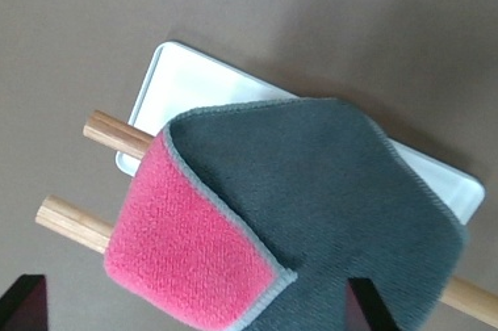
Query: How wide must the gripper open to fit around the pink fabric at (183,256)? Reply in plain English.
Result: I'd estimate 7.5 cm.
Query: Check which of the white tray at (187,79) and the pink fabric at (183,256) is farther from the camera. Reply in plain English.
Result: The white tray is more distant.
